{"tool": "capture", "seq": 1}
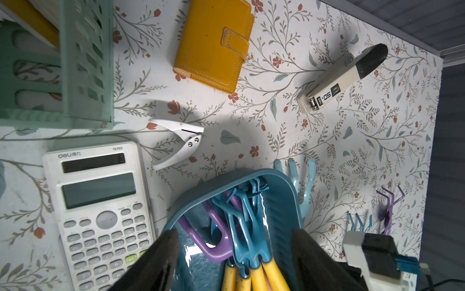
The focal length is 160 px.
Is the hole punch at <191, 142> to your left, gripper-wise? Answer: Yes.
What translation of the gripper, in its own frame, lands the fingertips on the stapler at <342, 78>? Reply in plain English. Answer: The end effector reaches the stapler at <342, 78> with its fingertips after moving 0.164 m to the right, 0.062 m up and 0.195 m forward.
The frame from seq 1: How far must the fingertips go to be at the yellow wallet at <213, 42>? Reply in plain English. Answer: The separation between the fingertips and the yellow wallet at <213, 42> measures 0.187 m.
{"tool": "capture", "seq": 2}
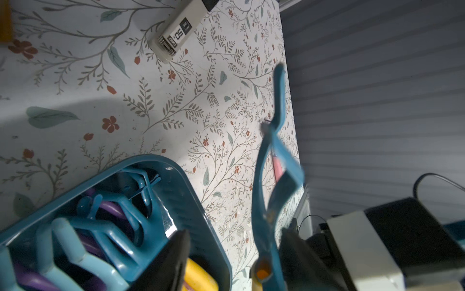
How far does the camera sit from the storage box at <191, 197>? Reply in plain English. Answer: From the lens, the storage box at <191, 197> is about 0.193 m away.
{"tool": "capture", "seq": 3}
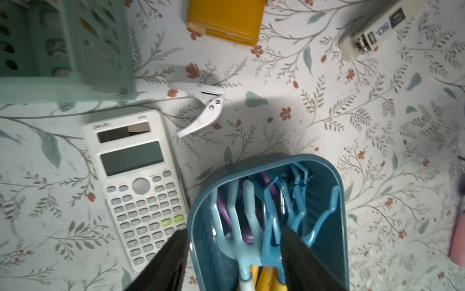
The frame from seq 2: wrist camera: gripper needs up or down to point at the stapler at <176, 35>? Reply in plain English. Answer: In image space, the end effector points at the stapler at <176, 35> after moving up.
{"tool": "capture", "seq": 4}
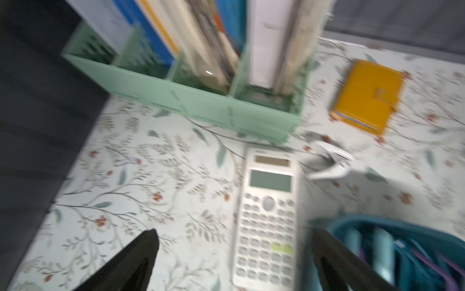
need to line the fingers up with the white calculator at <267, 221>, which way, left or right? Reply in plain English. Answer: The side of the gripper that the white calculator at <267, 221> is on is the right.
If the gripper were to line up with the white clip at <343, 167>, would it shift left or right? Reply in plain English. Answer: Measured against the claw, the white clip at <343, 167> lies right.
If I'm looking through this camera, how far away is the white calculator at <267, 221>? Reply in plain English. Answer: Seen from the camera, the white calculator at <267, 221> lies at a depth of 0.215 m.
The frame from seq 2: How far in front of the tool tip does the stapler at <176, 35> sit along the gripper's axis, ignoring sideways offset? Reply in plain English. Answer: Only counting the approach direction, the stapler at <176, 35> is forward of the fingertip plane by 0.180 m.
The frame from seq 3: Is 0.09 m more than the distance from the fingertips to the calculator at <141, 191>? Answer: No.
